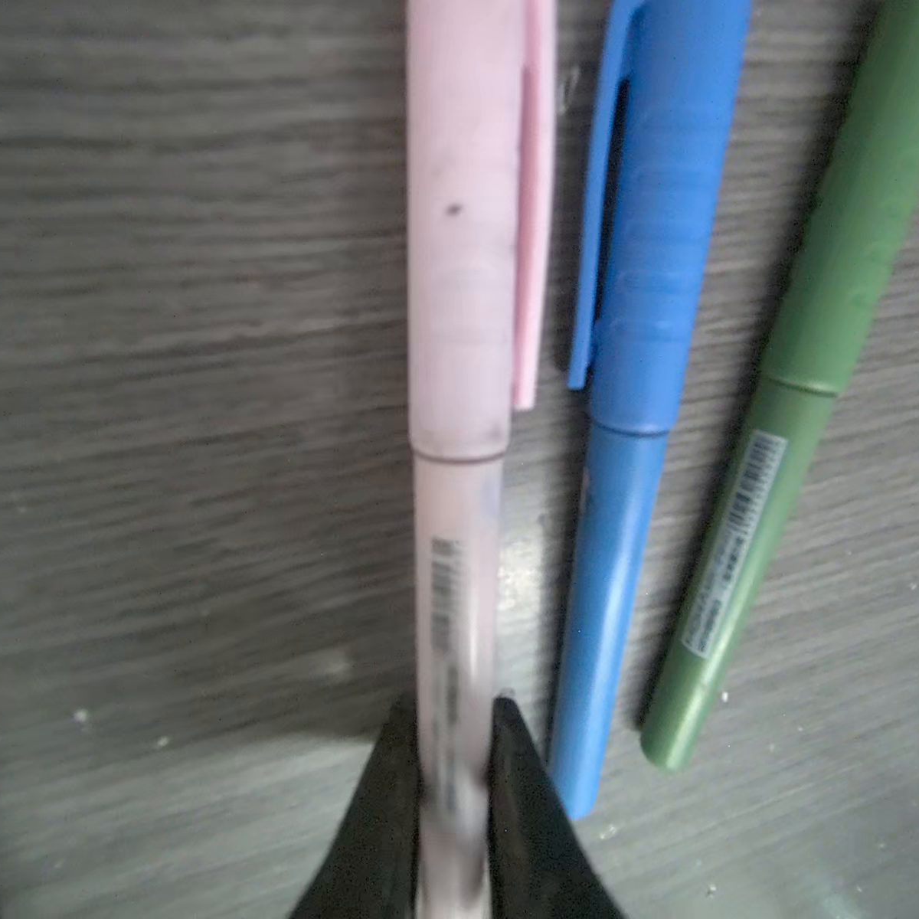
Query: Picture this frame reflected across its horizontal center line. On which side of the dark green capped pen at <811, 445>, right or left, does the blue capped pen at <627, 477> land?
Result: left
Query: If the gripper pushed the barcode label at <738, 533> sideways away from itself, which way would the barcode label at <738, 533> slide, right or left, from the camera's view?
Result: right
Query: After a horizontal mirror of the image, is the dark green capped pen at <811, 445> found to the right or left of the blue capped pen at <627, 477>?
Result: left
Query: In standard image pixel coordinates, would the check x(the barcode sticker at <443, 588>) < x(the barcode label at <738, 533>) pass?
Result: yes
